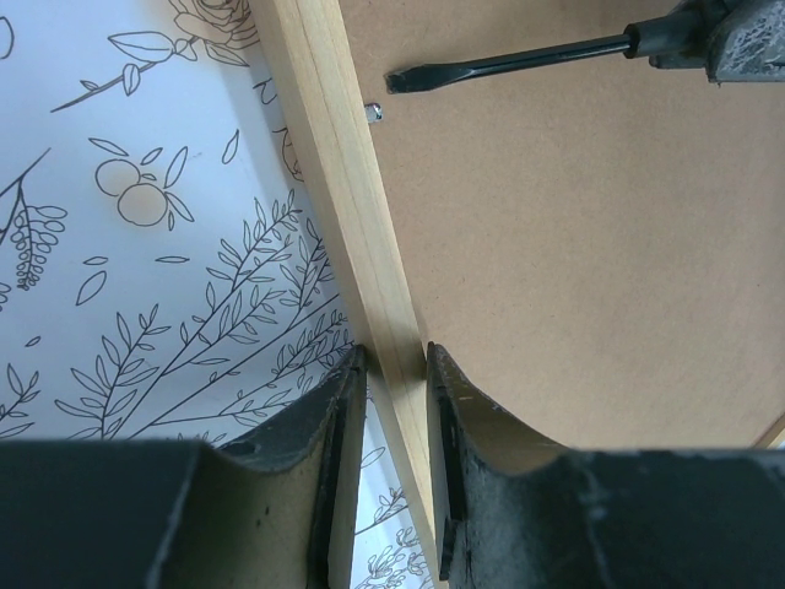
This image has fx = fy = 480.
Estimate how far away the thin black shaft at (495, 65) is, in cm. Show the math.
Actual size: about 6.8 cm
Edges: (388, 84), (632, 43)
Size in the image = sqrt((632 - 388)^2 + (84 - 43)^2) = 247 px
Distance = focal length * actual size / size in the image = 480 * 6.8 / 247 = 13.2 cm
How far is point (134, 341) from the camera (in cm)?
11.6
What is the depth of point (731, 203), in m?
0.239
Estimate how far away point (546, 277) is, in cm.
18.0
